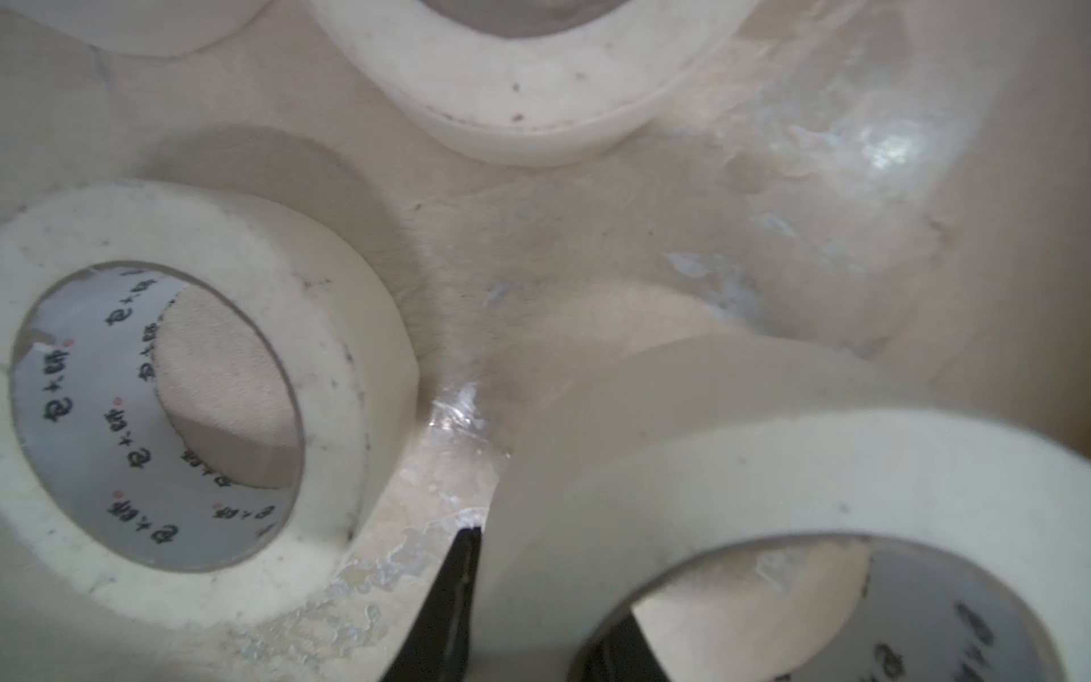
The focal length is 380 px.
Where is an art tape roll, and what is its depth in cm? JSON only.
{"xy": [115, 503], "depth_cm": 11.5}
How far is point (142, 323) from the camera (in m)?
0.13
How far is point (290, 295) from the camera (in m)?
0.09
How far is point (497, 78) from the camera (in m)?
0.08
